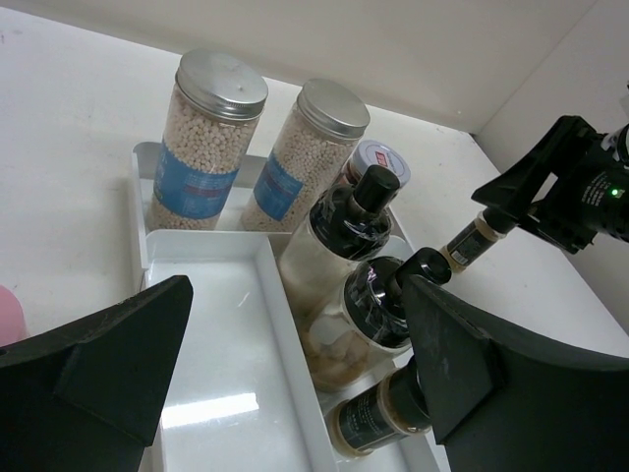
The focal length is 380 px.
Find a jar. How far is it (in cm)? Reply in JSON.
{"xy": [219, 93], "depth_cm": 23.0}
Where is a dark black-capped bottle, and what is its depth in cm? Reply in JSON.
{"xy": [346, 228], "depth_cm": 26.2}
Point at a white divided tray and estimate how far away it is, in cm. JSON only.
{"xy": [243, 410], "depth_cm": 26.8}
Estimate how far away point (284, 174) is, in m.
0.313
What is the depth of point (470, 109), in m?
0.815
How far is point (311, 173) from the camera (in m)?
0.306
